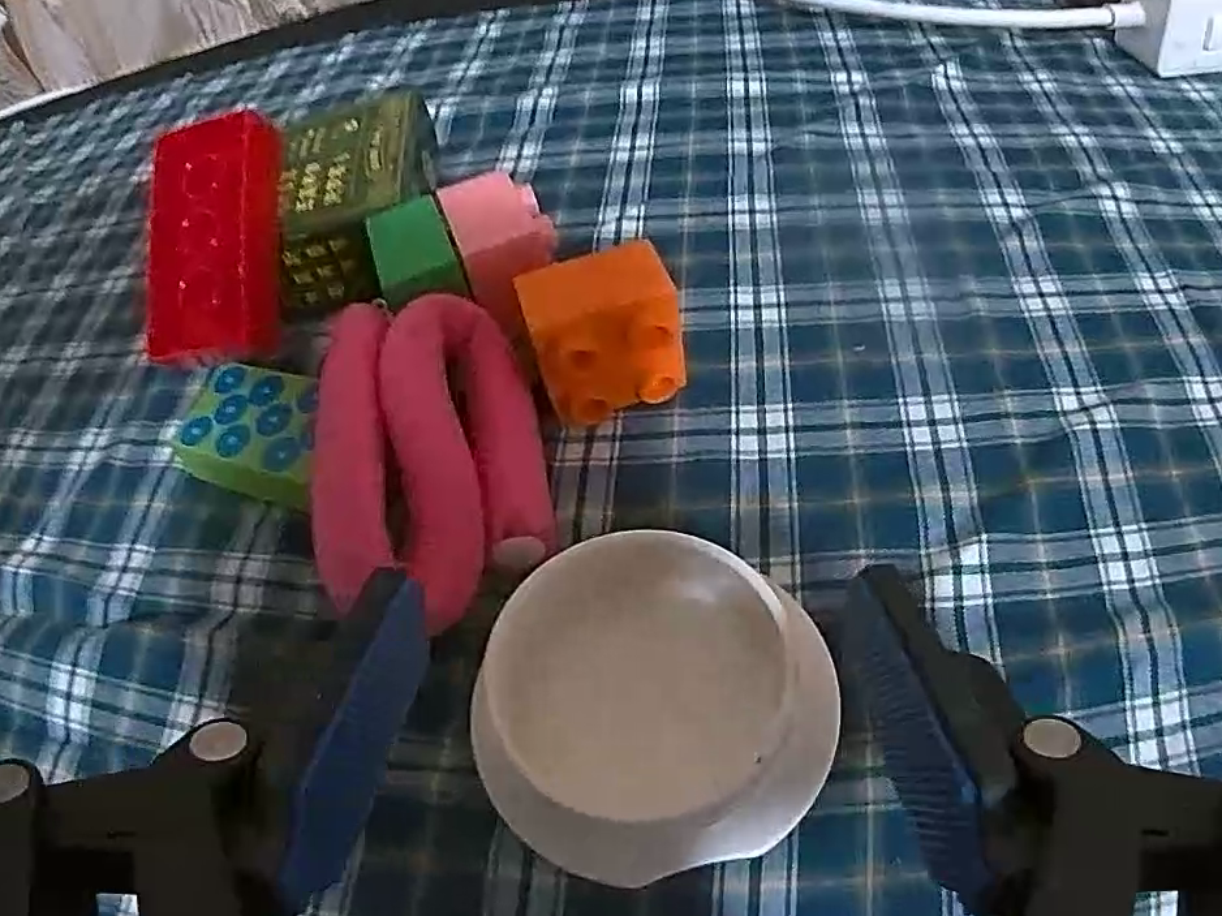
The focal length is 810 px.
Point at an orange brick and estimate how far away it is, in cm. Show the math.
Pixel: (603, 314)
Edges: (584, 256), (632, 405)
Span in the image = sqrt((632 - 584)^2 + (405 - 256)^2) = 157 px
Real span: about 3.5 cm
Distance = focal length * real span / span in the image = 810 * 3.5 / 157 = 18.1 cm
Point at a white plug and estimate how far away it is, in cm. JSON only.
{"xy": [1210, 20], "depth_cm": 24.8}
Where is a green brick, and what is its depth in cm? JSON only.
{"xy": [248, 431], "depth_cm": 17.6}
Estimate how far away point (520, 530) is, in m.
0.15
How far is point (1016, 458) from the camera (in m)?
0.16
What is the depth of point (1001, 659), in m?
0.13
